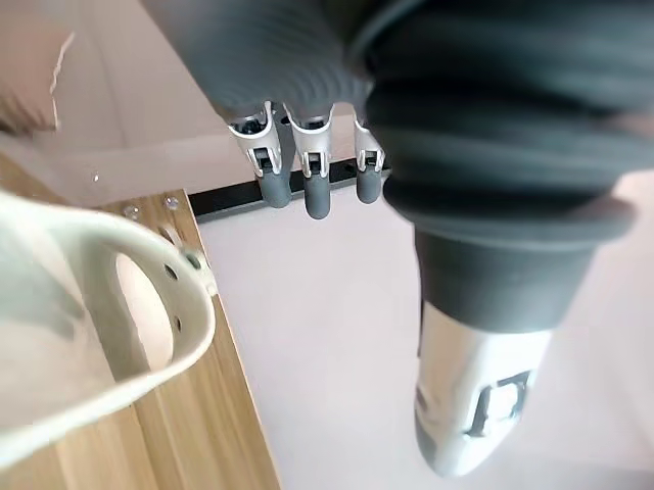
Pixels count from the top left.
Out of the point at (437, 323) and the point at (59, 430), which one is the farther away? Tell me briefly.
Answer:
Probably the point at (59, 430).
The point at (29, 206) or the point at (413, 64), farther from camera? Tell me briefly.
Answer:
The point at (29, 206), by depth.
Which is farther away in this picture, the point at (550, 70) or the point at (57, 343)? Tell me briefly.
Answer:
I think the point at (57, 343).
